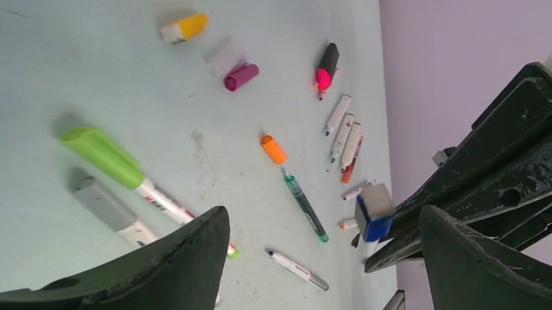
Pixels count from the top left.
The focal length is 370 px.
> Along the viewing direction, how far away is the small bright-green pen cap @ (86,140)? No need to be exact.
17 centimetres
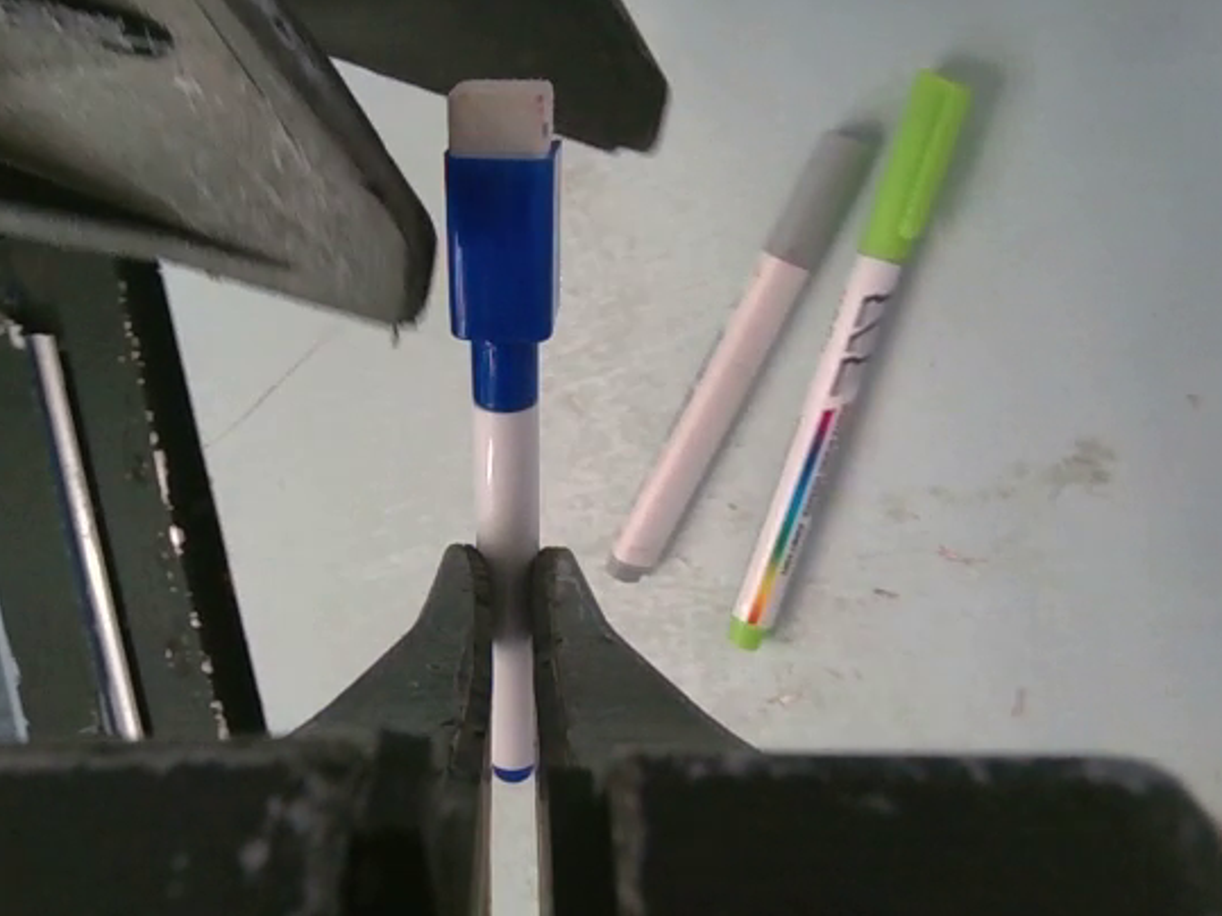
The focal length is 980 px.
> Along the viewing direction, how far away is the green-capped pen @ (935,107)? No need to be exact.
21 centimetres
